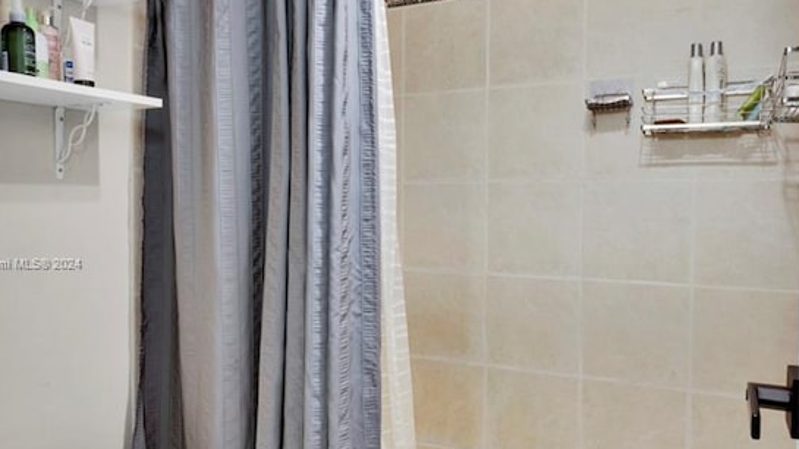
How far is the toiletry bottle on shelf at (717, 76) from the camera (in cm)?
185.4
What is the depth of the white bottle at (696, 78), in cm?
186.5
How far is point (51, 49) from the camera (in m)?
1.383
